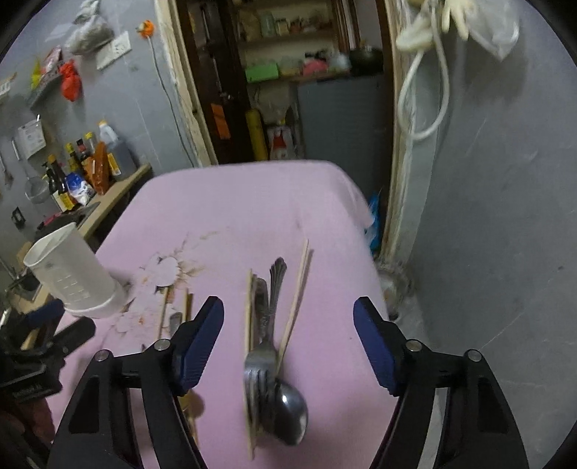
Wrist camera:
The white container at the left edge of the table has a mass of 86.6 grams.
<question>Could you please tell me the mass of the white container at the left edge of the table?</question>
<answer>The white container has a mass of 86.6 grams.</answer>
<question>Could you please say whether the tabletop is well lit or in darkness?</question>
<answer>It is well lit.</answer>
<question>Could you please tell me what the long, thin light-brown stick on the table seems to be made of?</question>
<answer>It seems to be made of wood.</answer>
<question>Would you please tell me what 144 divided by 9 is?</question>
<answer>144 divided by 9 is 16.</answer>
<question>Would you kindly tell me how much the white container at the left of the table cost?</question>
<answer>Sorry, I can't tell its price.</answer>
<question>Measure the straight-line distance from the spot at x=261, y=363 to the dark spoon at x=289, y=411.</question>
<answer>roughly 0.04m</answer>
